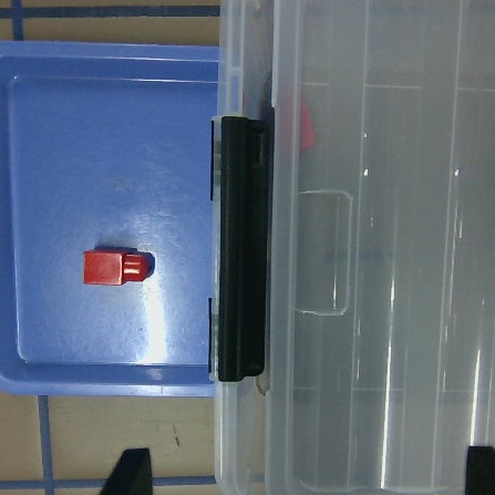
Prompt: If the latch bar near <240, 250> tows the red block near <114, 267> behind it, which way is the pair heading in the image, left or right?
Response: Right.

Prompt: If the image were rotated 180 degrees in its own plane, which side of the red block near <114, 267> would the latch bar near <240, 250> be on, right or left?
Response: Left.

